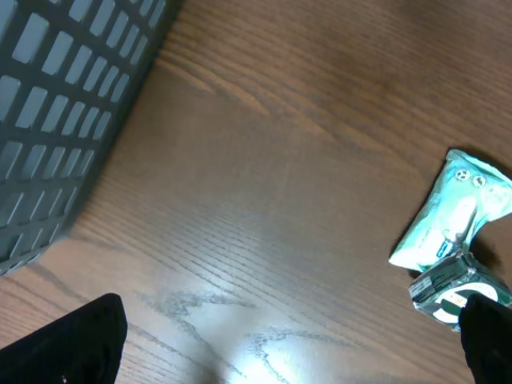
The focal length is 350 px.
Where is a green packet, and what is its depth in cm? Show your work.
Position in the image: (459, 277)
Edges: (430, 315), (489, 272)
Size in the image = √((489 - 430)² + (315 - 272)²) = 73 px
Actual size ≈ 6.3 cm
Distance from the camera = focal length · actual size / size in the image = 350 · 6.3 / 73 = 30.2 cm
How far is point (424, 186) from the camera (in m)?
0.339
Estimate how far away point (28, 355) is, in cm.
6.6
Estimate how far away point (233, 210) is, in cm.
34.2
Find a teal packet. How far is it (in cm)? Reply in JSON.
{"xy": [475, 196], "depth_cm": 31.0}
